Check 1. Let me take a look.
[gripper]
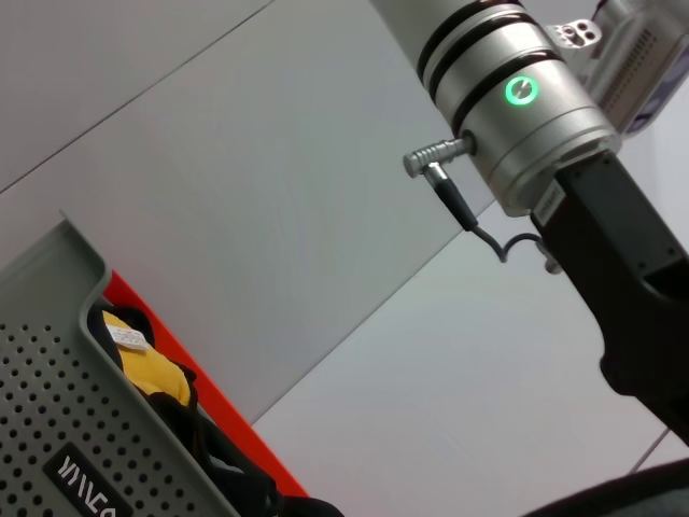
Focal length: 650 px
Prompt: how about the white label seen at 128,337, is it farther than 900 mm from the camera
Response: nope

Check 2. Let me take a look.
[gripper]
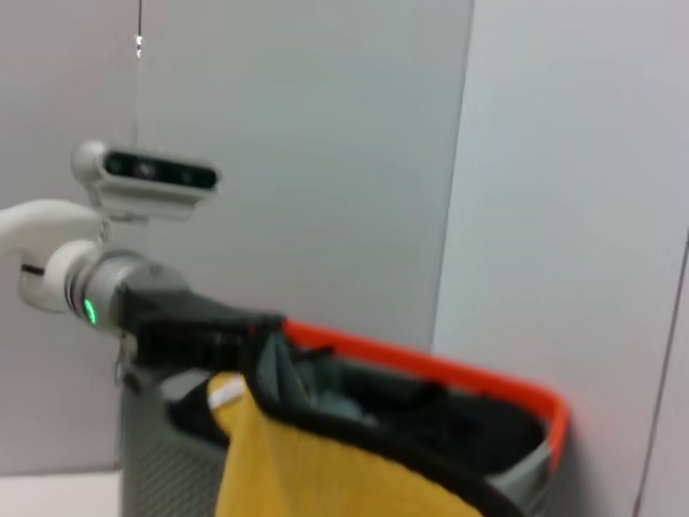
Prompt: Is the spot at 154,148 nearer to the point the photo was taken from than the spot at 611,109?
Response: nope

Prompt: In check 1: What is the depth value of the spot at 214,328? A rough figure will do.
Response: 729 mm or so.

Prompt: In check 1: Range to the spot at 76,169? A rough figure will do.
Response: It's 606 mm away.

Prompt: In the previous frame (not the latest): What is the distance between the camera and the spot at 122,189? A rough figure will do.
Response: 633 mm or so.

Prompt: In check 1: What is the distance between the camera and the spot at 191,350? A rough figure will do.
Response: Maybe 724 mm.

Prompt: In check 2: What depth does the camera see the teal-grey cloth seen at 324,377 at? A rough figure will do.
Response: 701 mm from the camera.

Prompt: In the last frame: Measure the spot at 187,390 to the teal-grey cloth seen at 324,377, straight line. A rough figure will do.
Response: Roughly 155 mm in a straight line.

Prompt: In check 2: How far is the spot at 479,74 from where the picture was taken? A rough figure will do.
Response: 767 mm, roughly.

